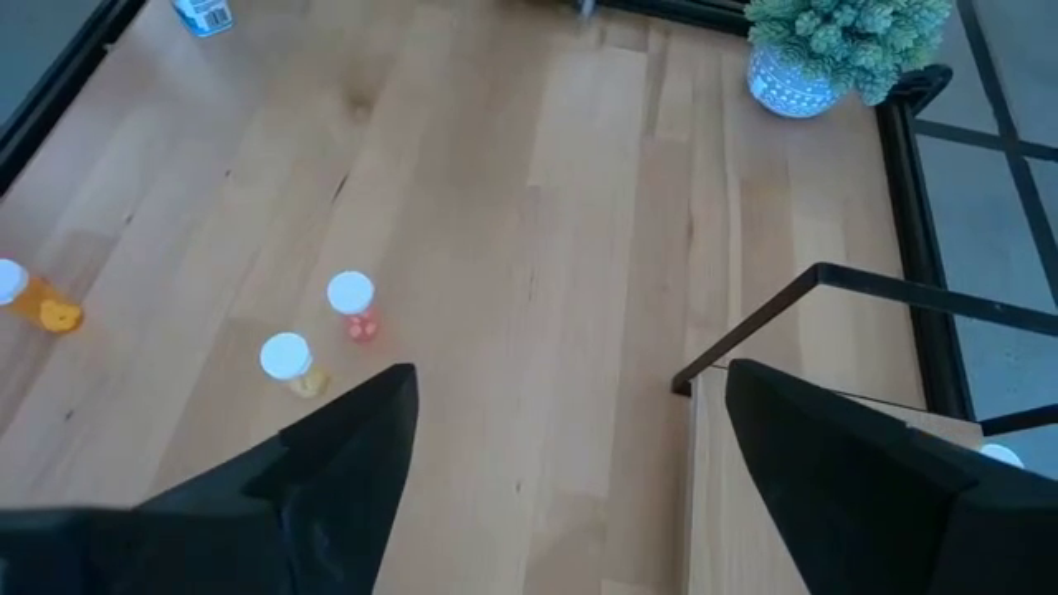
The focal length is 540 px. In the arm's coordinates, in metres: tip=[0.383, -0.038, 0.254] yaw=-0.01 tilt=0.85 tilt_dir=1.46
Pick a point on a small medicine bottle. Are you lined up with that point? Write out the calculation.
Small medicine bottle: at (288, 366)
Going straight down, the gripper lands at: (495, 517)
Gap right in the image ≈ -0.124 m
Gap up in the image ≈ 0.072 m
Image right, in the arm's axes = (cos(yaw), sin(yaw)) = (cos(-0.01), sin(-0.01)) = (1.000, -0.010)
Image up, in the arm's axes = (-sin(yaw), cos(yaw)) = (0.010, 1.000)
Move = gap right × image right + gap up × image up = -0.124 × (1.000, -0.010) + 0.072 × (0.010, 1.000) = (-0.123, 0.073) m
New position = tip + move = (0.383, -0.038) + (-0.123, 0.073) = (0.260, 0.035) m
Distance to move = √((-0.123)² + 0.073²) = 0.143 m
Lined up (within 0.02 m)? 0.143 ≥ 0.02, so no
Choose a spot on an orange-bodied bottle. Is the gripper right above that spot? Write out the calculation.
Orange-bodied bottle: at (30, 298)
Going straight down, the gripper lands at: (495, 517)
Gap right in the image ≈ -0.288 m
Gap up in the image ≈ 0.113 m
Image right, in the arm's axes = (cos(yaw), sin(yaw)) = (cos(-0.01), sin(-0.01)) = (1.000, -0.010)
Image up, in the arm's axes = (-sin(yaw), cos(yaw)) = (0.010, 1.000)
Move = gap right × image right + gap up × image up = -0.288 × (1.000, -0.010) + 0.113 × (0.010, 1.000) = (-0.287, 0.116) m
New position = tip + move = (0.383, -0.038) + (-0.287, 0.116) = (0.096, 0.078) m
Distance to move = √((-0.287)² + 0.116²) = 0.310 m
Lined up (within 0.02 m)? 0.310 ≥ 0.02, so no
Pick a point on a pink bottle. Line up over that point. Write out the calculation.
Pink bottle: at (351, 288)
Going straight down, the gripper lands at: (495, 517)
Gap right in the image ≈ -0.096 m
Gap up in the image ≈ 0.123 m
Image right, in the arm's axes = (cos(yaw), sin(yaw)) = (cos(-0.01), sin(-0.01)) = (1.000, -0.010)
Image up, in the arm's axes = (-sin(yaw), cos(yaw)) = (0.010, 1.000)
Move = gap right × image right + gap up × image up = -0.096 × (1.000, -0.010) + 0.123 × (0.010, 1.000) = (-0.095, 0.124) m
New position = tip + move = (0.383, -0.038) + (-0.095, 0.124) = (0.288, 0.086) m
Distance to move = √((-0.095)² + 0.124²) = 0.156 m
Lined up before moving (within 0.02 m)? 0.156 ≥ 0.02, so no
